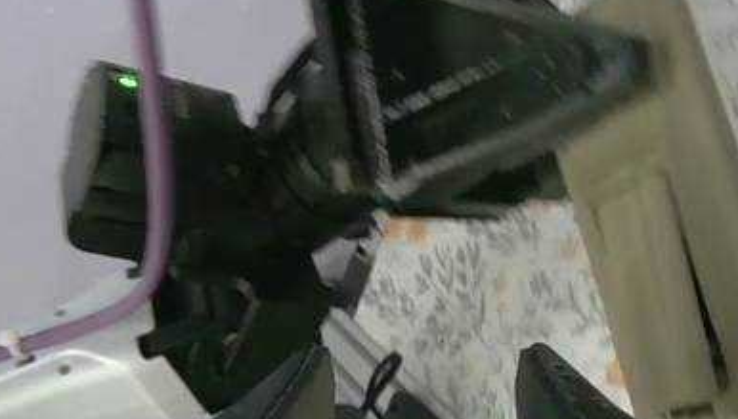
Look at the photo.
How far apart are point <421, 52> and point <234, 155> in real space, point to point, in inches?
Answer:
3.8
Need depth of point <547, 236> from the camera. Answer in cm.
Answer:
56.2
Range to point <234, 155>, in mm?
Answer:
318
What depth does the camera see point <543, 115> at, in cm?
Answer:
21.3
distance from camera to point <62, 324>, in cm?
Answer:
37.4
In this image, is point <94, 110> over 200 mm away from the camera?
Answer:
yes
